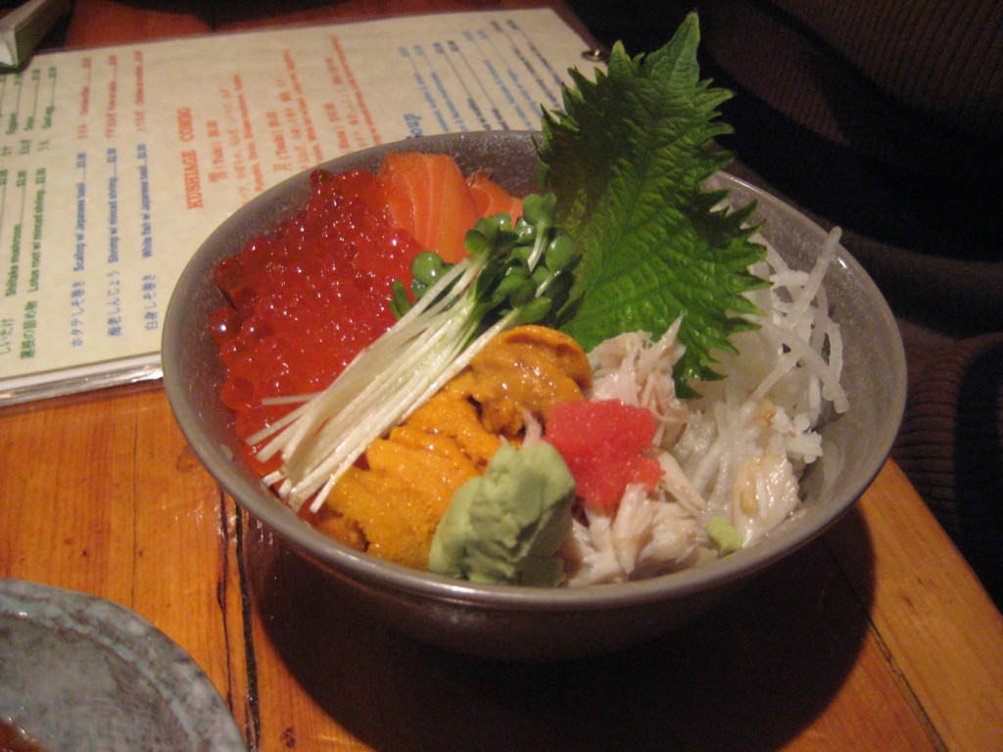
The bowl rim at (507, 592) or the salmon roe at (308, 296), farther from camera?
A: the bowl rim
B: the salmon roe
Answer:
B: the salmon roe
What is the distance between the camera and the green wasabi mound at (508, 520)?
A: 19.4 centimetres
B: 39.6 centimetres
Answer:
A: 19.4 centimetres
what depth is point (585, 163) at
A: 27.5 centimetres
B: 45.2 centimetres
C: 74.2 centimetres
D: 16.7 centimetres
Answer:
A: 27.5 centimetres
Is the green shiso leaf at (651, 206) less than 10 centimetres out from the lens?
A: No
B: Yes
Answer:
A: No
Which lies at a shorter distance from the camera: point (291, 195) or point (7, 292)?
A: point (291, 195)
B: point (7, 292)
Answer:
A: point (291, 195)
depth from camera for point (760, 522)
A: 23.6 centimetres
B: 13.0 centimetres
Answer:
A: 23.6 centimetres
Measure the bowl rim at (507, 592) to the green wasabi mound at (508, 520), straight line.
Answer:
1.3 centimetres
